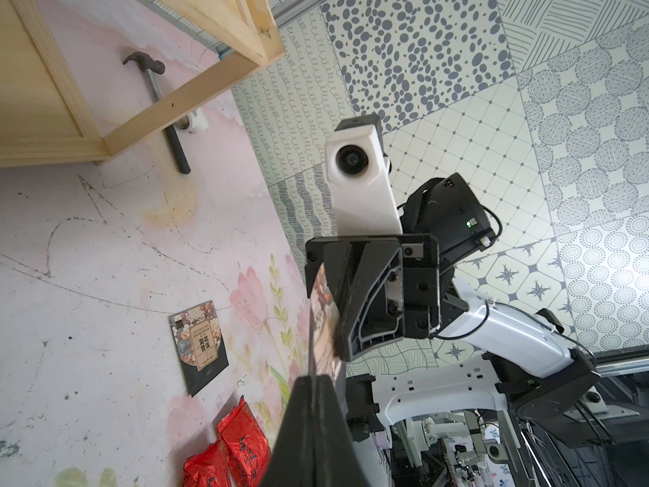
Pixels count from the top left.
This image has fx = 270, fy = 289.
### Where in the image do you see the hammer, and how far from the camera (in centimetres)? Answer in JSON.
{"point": [177, 149], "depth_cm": 39.2}

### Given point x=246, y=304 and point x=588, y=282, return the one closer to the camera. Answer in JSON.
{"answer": "point x=246, y=304"}

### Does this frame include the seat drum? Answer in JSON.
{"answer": false}

